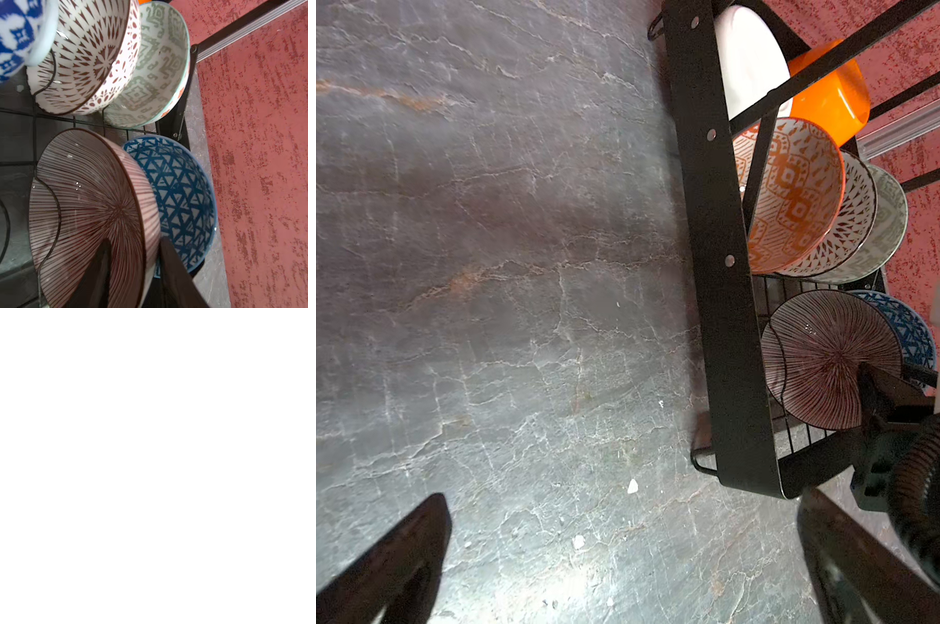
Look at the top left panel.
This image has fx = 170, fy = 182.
| lateral gap from the jaws to the blue triangle-patterned bowl at [180, 192] | 4.4 centimetres right. |
| fingertip plane to the blue triangle-patterned bowl at [180, 192] | 6.1 centimetres. |
